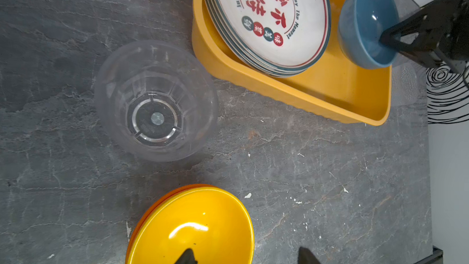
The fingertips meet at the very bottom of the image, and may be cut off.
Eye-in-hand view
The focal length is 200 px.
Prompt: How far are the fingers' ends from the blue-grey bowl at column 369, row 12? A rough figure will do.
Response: around 384 millimeters

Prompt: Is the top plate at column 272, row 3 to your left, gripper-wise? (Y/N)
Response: N

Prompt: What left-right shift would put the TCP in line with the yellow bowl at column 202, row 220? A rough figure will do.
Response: left: 48 millimeters

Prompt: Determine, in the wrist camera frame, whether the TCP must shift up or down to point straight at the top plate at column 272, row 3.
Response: up

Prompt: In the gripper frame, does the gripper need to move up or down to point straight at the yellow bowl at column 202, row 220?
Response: down

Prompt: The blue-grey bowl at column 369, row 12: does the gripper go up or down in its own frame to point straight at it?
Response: up

